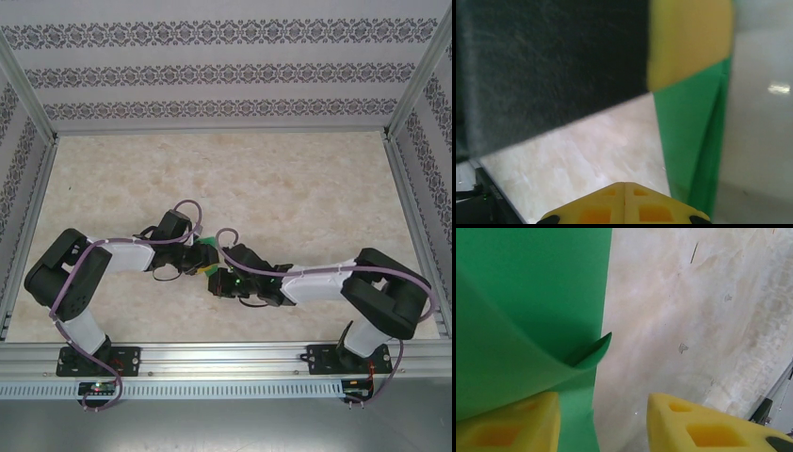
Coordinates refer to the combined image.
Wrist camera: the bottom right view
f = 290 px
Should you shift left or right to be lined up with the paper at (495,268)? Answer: left
